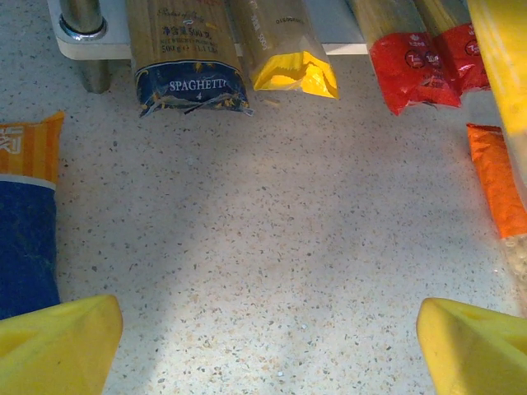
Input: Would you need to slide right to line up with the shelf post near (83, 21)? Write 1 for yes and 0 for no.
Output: 0
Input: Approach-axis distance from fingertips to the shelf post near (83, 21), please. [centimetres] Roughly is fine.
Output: Approximately 18cm
